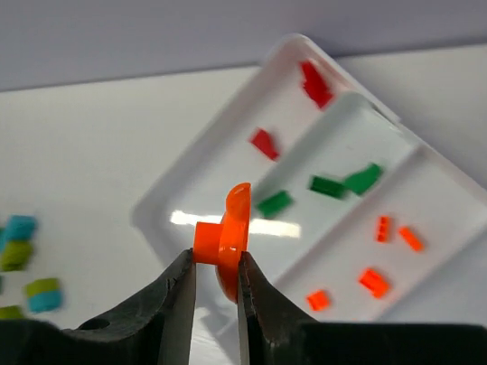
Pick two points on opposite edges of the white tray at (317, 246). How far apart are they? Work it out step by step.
Actual size ≈ 26.6 cm
Opposite edges: (208, 127), (404, 294)
Apparent size = √((404 - 208)² + (294 - 127)²) = 257 px
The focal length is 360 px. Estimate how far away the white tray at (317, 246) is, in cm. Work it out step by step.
Depth = focal length · actual size / apparent size = 360 · 26.6 / 257 = 37.3 cm
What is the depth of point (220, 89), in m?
0.427
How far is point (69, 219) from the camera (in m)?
0.530
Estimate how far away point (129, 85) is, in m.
0.495
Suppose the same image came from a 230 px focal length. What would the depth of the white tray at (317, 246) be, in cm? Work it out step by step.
Depth = focal length · actual size / apparent size = 230 · 26.6 / 257 = 23.8 cm
